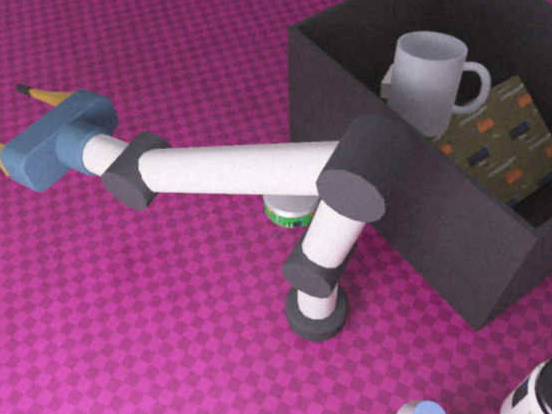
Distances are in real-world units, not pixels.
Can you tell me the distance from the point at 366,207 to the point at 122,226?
0.478m

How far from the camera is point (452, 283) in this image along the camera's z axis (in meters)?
0.695

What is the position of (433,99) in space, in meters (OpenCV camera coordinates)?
(0.189, -0.129, 0.673)

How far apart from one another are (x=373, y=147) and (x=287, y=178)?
0.083 metres

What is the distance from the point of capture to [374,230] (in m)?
0.799

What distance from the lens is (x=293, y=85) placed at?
790 mm

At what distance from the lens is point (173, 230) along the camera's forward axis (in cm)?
81.0

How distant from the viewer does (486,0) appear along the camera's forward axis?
806 mm

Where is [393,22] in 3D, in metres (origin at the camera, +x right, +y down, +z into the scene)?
(0.176, -0.276, 0.838)

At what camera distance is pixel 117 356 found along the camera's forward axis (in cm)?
70.2

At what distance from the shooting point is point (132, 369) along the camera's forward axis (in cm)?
69.2

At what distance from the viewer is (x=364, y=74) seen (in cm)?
88.5

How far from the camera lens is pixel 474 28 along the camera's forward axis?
85.1 centimetres

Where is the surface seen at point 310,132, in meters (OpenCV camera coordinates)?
(0.051, -0.109, 0.819)
